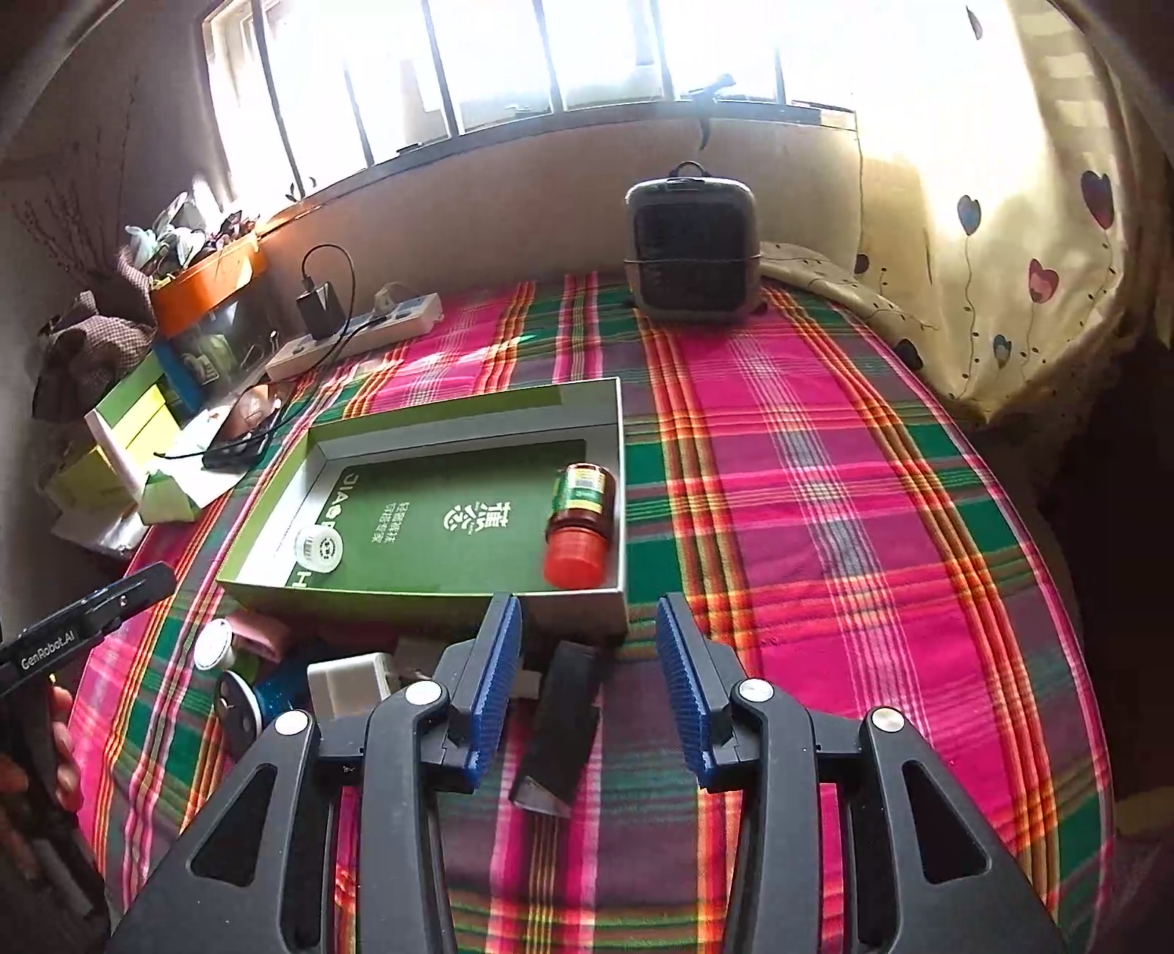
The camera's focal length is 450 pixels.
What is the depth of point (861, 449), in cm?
24.6
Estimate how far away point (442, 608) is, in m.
0.185
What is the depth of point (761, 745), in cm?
6.3
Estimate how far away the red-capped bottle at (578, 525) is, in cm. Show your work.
Real size: about 3.0 cm
Opposite edges: (547, 522), (613, 529)
Size in the image = sqrt((613 - 547)^2 + (529 - 522)^2) = 66 px
Depth = focal length * real size / size in the image = 450 * 3.0 / 66 = 20.5 cm
